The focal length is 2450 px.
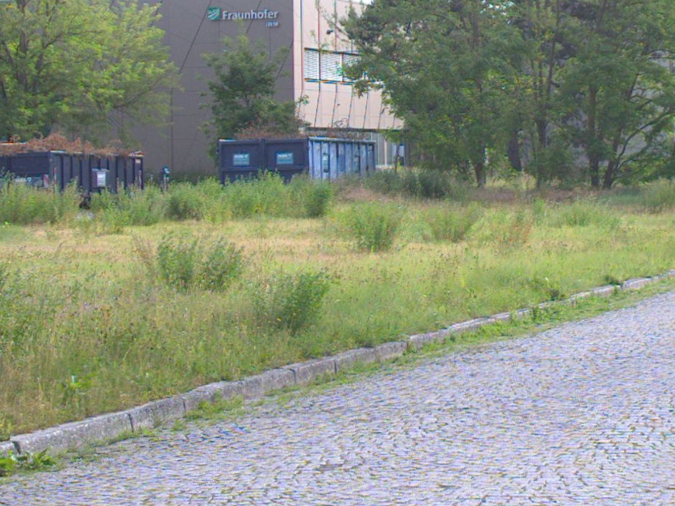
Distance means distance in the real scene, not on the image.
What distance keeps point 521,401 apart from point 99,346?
284 cm

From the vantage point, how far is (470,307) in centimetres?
2339

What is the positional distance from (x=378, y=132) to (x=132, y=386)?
2004 inches

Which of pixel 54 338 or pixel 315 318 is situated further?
pixel 315 318

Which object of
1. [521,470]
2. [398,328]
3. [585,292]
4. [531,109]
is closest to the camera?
[521,470]

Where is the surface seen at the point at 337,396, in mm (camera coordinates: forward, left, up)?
(16567, 1, -964)

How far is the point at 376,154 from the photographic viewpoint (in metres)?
66.6

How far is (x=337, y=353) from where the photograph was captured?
1869 cm

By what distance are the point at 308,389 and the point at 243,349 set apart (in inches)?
24.2

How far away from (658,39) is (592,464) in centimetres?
5399

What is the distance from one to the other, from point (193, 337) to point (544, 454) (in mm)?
5483

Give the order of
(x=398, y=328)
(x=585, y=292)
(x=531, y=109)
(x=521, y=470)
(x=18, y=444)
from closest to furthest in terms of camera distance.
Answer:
1. (x=521, y=470)
2. (x=18, y=444)
3. (x=398, y=328)
4. (x=585, y=292)
5. (x=531, y=109)

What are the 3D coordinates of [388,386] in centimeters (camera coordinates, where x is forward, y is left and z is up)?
(1727, -36, -93)

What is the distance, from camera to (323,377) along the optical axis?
706 inches

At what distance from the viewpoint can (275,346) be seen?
1824 cm

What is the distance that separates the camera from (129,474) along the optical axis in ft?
41.8

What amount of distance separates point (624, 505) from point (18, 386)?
190 inches

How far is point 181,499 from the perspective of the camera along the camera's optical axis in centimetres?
1146

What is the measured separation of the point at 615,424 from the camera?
14.0 metres

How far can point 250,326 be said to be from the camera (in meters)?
19.0

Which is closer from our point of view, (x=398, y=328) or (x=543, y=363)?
(x=543, y=363)

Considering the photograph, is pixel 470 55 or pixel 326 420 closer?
pixel 326 420

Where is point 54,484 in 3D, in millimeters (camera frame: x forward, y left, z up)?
(12393, 1422, -1154)
